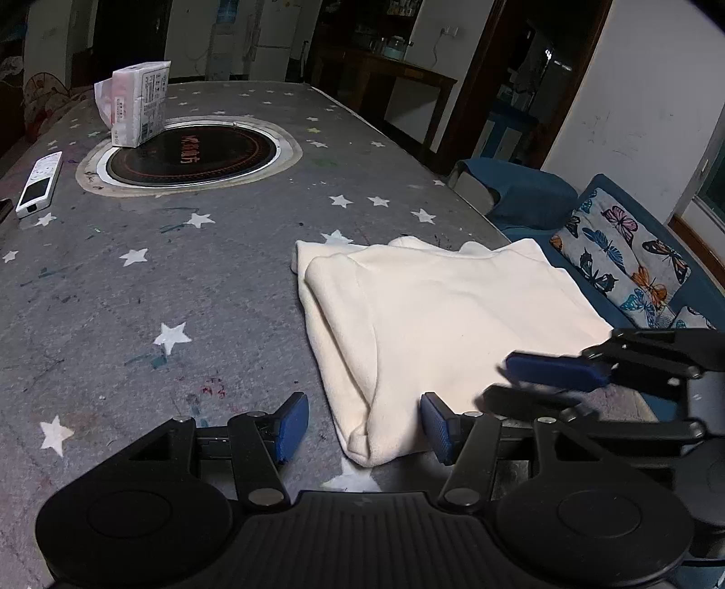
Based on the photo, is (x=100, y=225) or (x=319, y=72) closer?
(x=100, y=225)

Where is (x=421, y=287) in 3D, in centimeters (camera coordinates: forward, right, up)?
(22.4, 3.8, 2.1)

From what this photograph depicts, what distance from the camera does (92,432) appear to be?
12.1 centimetres

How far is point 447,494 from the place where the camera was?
0.062m

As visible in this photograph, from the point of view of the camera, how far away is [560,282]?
28.8cm

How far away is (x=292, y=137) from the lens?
0.442 m

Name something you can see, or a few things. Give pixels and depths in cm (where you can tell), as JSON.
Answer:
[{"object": "butterfly cushion", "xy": [625, 257], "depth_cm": 107.3}, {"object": "white remote", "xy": [39, 183]}, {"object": "grey star-patterned table cover", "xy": [180, 280], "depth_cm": 20.5}, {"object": "round black hob", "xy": [189, 154], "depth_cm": 35.0}, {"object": "tissue pack", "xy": [137, 107], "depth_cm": 30.3}, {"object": "cream garment", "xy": [443, 318], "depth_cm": 20.8}]

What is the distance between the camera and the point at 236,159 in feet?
1.172

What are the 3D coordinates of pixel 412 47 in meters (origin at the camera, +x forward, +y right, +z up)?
(2.123, 0.395, 2.273)

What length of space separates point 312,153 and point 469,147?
235.8 cm

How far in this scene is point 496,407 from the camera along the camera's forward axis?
0.518 feet

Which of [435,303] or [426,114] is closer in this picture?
[435,303]

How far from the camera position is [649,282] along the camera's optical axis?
1.011 meters

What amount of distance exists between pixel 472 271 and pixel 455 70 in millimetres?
2488

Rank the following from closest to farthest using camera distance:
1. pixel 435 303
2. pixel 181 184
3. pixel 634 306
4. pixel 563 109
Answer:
pixel 435 303 → pixel 181 184 → pixel 634 306 → pixel 563 109

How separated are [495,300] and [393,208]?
0.163 meters

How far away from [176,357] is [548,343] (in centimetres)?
24.6

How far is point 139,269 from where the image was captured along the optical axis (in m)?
0.201
